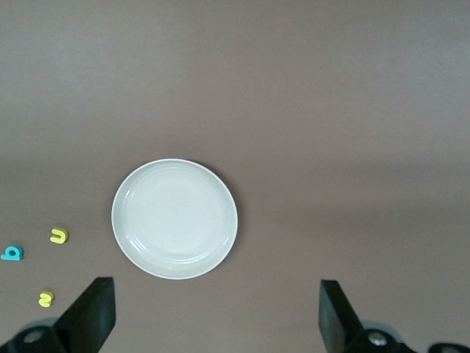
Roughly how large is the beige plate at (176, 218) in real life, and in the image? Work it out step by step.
True size ≈ 20.0 cm
Opposite edges: (111, 219), (237, 219)
Size in the image = 237 − 111 = 126 px
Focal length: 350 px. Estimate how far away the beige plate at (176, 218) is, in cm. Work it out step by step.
Depth = focal length × true size ÷ size in the image = 350 × 20.0 ÷ 126 = 55.6 cm
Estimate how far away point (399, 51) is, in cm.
51.8
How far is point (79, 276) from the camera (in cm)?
59.6
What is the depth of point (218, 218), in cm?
56.2
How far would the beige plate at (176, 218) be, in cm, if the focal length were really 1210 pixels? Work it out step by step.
Depth = focal length × true size ÷ size in the image = 1210 × 20.0 ÷ 126 = 192.1 cm
